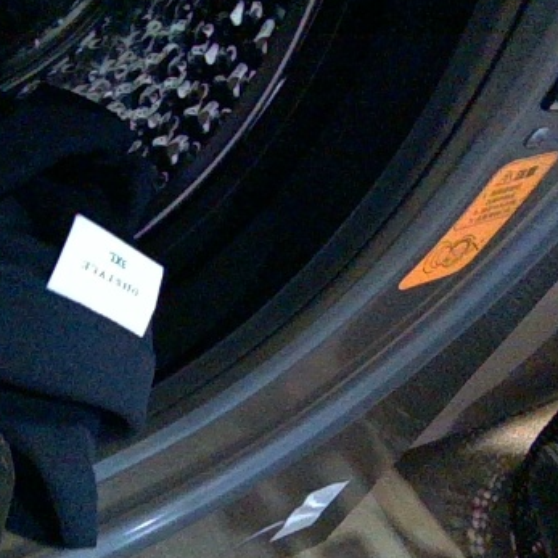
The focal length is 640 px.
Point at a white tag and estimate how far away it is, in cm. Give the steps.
Location: (102, 274)
Edge pixels: (62, 251), (156, 300)
Apparent span = √((156 - 62)² + (300 - 251)²) = 106 px
True span ≈ 3.7 cm
Distance = focal length · true span / apparent span = 640 · 3.7 / 106 = 22.3 cm
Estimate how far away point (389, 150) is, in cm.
21.7
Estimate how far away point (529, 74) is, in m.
0.191
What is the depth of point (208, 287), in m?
0.287
